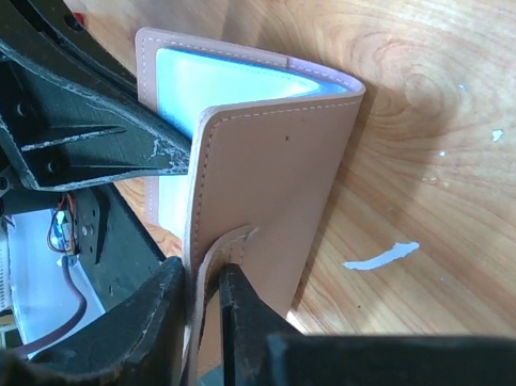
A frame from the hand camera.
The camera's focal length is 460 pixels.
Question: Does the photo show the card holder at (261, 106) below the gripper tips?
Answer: No.

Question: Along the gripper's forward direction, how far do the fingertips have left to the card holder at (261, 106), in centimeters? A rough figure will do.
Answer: 2 cm more.

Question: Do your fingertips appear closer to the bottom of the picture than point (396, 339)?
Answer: No.

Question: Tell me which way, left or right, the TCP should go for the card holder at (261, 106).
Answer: Right, that's it.

